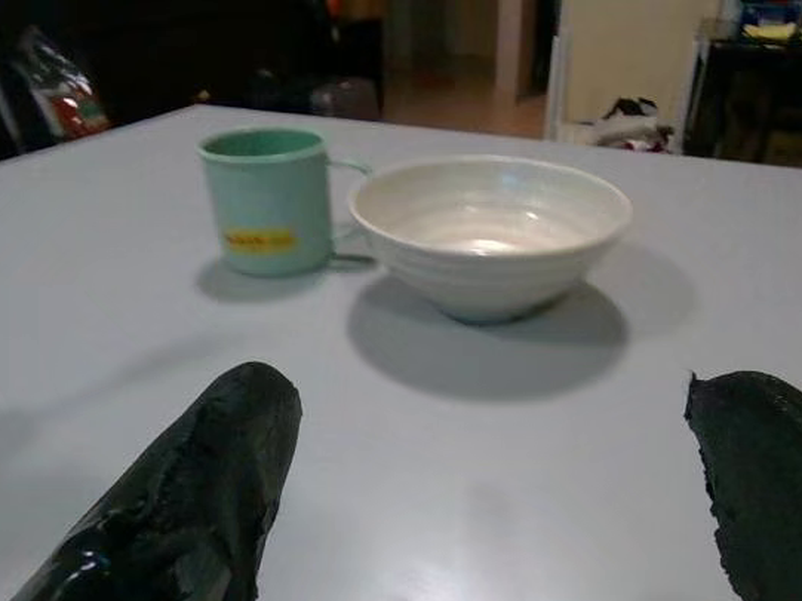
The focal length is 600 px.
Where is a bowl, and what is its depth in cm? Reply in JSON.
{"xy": [489, 232], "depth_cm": 41.0}
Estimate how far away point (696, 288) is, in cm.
39.4
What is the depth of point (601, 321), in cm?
36.0
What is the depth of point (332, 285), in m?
0.396
